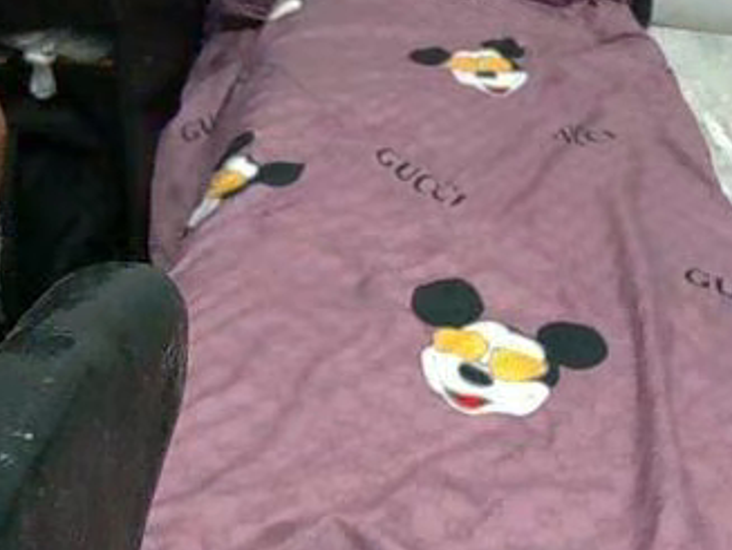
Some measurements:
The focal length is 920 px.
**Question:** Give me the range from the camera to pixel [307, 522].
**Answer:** Close to 488 mm.

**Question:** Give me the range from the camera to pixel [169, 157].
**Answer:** Close to 1101 mm.

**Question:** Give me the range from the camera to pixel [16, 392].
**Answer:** Close to 70 mm.

